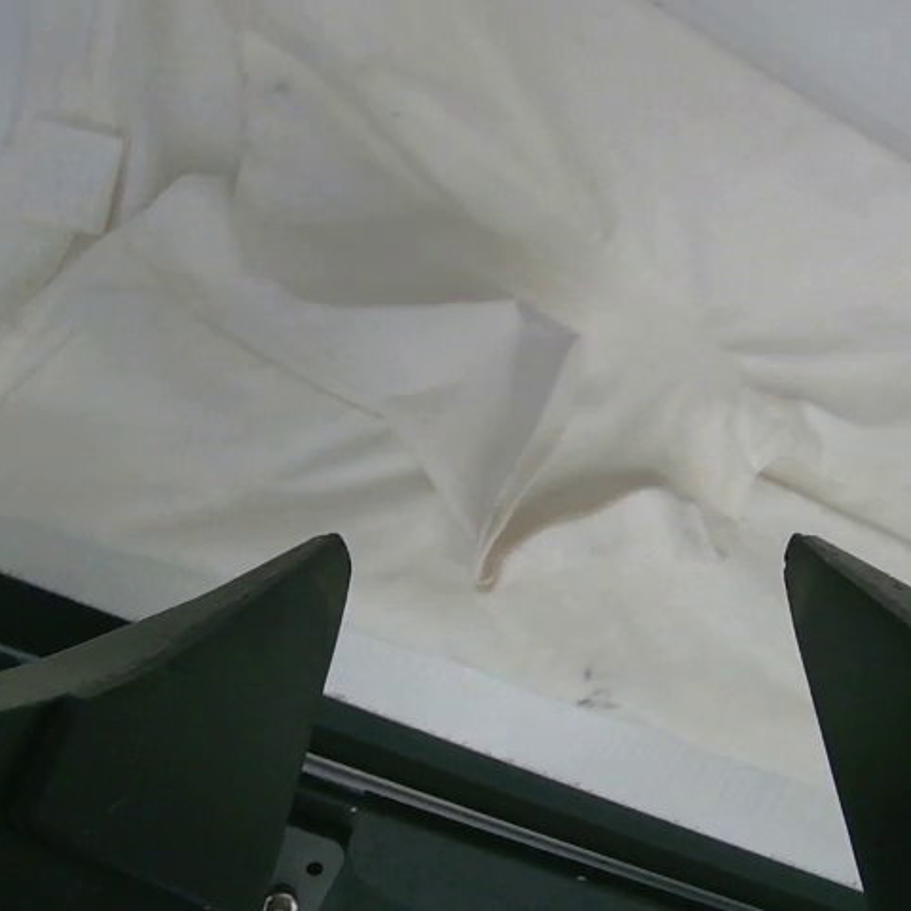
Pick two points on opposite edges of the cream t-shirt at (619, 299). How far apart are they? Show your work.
Actual span: about 27.4 cm
Endpoints: (457, 740), (714, 43)
Apparent span = sqrt((714 - 457)^2 + (740 - 43)^2) = 743 px
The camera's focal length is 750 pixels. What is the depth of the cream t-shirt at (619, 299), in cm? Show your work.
Distance = focal length * actual span / apparent span = 750 * 27.4 / 743 = 27.7 cm
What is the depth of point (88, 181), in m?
0.230
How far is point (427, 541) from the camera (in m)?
0.278
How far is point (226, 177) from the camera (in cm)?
23.7
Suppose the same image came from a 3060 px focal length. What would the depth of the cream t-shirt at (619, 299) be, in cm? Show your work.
Distance = focal length * actual span / apparent span = 3060 * 27.4 / 743 = 112.8 cm
